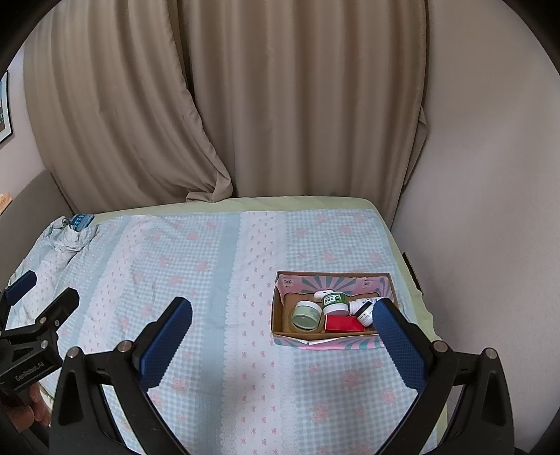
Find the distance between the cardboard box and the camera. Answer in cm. approximately 50.1 centimeters
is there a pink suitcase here no
